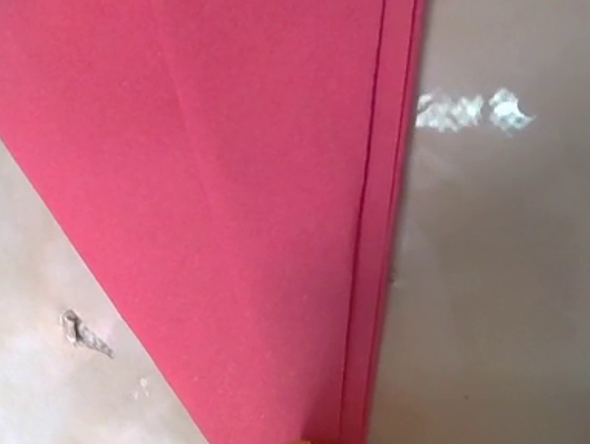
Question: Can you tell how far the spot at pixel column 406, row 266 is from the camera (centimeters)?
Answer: 7.7 cm

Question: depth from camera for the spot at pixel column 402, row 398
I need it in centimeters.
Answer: 8.1 cm

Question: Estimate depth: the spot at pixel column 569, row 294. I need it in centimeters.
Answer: 6.9 cm

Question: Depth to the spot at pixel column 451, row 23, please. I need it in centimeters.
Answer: 6.9 cm

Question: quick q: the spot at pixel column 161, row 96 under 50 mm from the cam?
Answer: no

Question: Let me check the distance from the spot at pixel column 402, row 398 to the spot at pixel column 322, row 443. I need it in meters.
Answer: 0.016 m

